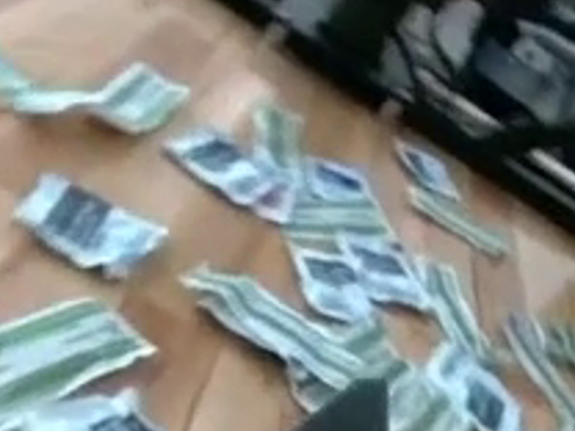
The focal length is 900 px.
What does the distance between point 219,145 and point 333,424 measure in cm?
39.5

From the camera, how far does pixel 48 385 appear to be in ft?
0.95

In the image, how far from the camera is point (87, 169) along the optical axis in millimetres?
398

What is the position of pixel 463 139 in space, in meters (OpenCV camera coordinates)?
(0.131, -0.056, 0.656)

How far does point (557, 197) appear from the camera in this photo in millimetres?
672

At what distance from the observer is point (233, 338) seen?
357 millimetres

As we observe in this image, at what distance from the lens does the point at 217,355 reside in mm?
344

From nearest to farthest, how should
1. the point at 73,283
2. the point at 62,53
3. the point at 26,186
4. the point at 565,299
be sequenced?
1. the point at 73,283
2. the point at 26,186
3. the point at 62,53
4. the point at 565,299

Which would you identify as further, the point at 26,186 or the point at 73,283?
the point at 26,186

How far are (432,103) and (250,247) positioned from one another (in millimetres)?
301

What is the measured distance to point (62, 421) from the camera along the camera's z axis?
281 mm

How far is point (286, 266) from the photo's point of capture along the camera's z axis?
41.6 centimetres

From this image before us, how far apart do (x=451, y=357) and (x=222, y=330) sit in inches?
5.08

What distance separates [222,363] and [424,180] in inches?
11.07

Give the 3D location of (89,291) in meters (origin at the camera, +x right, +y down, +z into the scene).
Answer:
(-0.070, 0.028, 0.336)

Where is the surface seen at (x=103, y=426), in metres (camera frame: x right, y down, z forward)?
(-0.056, 0.066, 0.287)

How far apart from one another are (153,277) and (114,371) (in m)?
0.06

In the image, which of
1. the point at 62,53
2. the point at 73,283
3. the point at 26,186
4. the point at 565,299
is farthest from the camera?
the point at 565,299

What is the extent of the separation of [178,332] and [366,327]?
10.2cm

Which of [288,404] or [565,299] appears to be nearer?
[288,404]

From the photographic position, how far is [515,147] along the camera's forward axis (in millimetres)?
682

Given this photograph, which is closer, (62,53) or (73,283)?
(73,283)

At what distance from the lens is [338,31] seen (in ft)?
2.15
